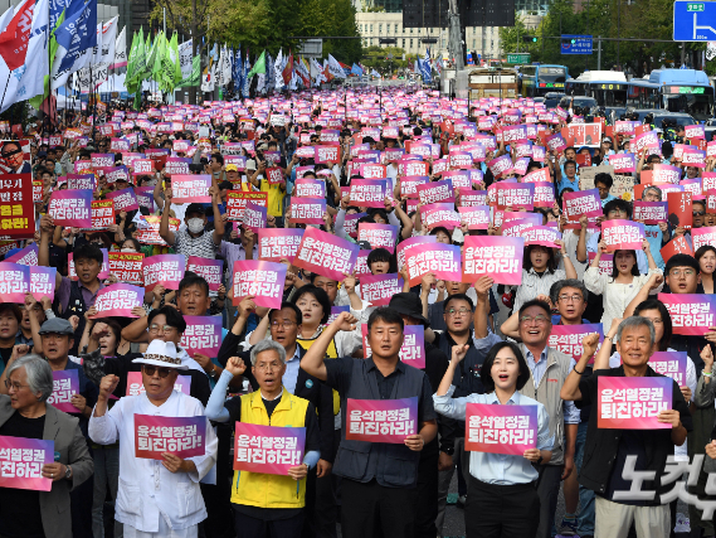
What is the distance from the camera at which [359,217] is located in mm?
11875

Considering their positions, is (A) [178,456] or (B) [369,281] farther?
(B) [369,281]

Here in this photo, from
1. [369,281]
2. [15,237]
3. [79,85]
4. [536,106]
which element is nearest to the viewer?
[369,281]

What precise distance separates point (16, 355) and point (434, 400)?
8.28ft

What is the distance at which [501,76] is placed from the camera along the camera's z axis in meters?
52.8

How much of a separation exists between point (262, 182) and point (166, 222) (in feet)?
12.0

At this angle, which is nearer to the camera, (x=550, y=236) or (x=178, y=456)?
(x=178, y=456)

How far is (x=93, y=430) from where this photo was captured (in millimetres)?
5656

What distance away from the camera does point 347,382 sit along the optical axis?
5871mm

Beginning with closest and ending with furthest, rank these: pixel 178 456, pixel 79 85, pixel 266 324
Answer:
pixel 178 456 < pixel 266 324 < pixel 79 85

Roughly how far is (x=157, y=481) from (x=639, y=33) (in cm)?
6997

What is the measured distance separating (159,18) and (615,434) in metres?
68.7

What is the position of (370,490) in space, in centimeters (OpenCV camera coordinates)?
(6, 110, 569)

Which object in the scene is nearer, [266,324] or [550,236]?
[266,324]

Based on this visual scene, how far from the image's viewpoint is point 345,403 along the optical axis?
5903 mm

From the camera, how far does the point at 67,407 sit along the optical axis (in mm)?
6329

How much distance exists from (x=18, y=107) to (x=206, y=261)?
1984 centimetres

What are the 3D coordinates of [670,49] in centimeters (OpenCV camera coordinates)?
(1953, -1370, 7195)

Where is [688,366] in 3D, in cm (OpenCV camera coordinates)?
(183, 54, 635)

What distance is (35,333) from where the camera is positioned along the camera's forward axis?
7.29 metres

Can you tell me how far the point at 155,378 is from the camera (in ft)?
18.6

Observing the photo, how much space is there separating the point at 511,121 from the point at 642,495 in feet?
78.9

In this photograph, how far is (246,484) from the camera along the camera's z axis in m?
5.72
